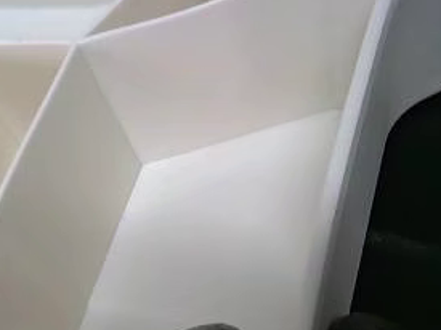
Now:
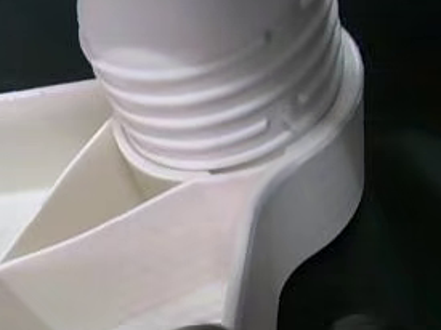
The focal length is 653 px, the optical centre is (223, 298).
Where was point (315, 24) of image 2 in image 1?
out of view
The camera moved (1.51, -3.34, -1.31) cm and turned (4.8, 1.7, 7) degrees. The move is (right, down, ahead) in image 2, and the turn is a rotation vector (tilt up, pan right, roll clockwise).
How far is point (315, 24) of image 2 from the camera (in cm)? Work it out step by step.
Same point in image 1: out of view, so can't triangulate
Depth ≈ 13.0 cm
